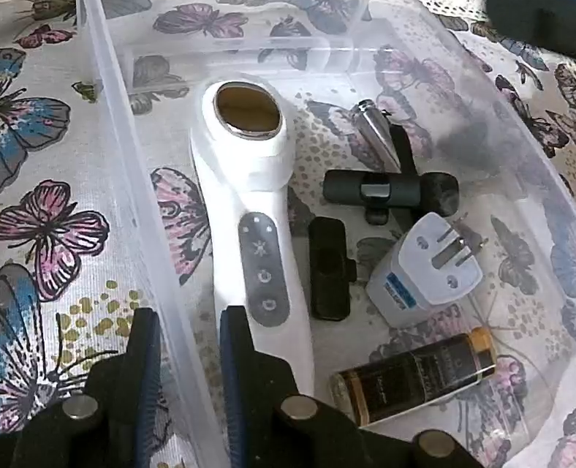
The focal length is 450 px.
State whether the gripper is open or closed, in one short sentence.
The gripper is open.
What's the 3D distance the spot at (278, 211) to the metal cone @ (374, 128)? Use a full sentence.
Measured in 3D, the distance from the spot at (278, 211) to the metal cone @ (374, 128) is 8.9 cm.
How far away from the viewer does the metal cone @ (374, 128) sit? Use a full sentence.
In this image, the depth of the metal cone @ (374, 128) is roughly 22.5 cm.
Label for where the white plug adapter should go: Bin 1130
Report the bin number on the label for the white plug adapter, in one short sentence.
The white plug adapter should go in bin 1130.
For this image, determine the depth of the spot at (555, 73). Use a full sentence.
Measured from the camera, the spot at (555, 73) is 37.7 cm away.
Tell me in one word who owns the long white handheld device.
Unknown
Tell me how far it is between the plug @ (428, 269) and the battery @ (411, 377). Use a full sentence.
The actual distance between the plug @ (428, 269) and the battery @ (411, 377) is close to 4.1 cm.
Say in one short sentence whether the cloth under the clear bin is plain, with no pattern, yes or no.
No, the cloth has a butterfly pattern.
